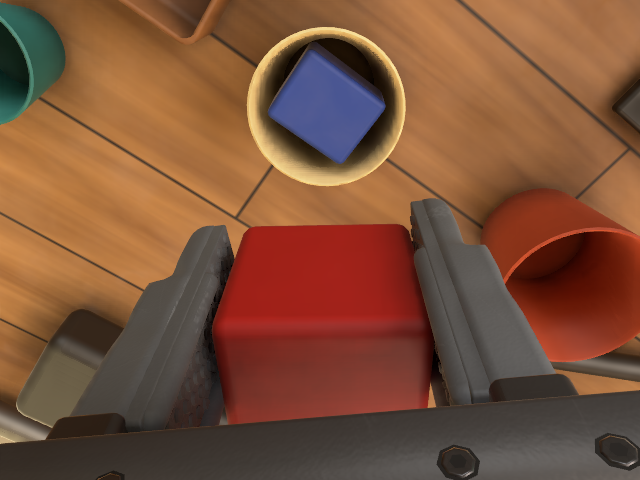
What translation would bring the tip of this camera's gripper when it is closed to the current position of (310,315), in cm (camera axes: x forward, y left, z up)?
(-4.6, 0.3, -1.3)

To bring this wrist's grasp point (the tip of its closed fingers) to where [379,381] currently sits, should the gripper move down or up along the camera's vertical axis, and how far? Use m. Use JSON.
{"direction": "down", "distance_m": 0.028}

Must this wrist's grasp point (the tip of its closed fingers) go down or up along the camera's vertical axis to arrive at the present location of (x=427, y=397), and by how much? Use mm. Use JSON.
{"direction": "down", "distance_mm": 33}

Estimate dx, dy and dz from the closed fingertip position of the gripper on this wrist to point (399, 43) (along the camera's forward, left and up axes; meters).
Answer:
(0.205, -0.057, 0.147)

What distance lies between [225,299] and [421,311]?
45 millimetres

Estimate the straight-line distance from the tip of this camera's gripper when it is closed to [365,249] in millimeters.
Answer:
24

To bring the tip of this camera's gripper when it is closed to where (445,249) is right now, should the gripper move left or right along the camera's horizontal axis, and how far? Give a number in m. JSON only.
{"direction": "right", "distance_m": 0.029}

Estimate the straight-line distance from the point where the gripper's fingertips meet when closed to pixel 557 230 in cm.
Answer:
23.7

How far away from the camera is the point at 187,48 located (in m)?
0.366

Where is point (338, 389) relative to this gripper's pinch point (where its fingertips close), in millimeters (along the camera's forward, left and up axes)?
(-40, -3, -31)

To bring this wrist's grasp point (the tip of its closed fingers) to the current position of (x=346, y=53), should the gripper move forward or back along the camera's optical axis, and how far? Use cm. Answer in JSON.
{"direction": "forward", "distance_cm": 20.6}

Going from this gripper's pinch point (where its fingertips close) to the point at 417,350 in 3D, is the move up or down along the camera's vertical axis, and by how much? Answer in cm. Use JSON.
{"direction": "down", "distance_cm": 2.0}

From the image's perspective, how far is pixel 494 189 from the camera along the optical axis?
0.411 metres

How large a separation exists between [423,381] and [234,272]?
0.053m

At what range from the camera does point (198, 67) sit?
0.372m

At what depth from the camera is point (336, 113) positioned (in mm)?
309

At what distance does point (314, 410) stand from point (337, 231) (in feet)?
0.164

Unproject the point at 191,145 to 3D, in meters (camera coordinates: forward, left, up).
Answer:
(0.402, 0.105, 0.077)

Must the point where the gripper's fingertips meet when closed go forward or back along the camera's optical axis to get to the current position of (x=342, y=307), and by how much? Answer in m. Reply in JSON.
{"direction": "back", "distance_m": 0.043}

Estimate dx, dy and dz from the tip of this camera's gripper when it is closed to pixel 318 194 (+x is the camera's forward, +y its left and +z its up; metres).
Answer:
(0.266, 0.002, 0.043)
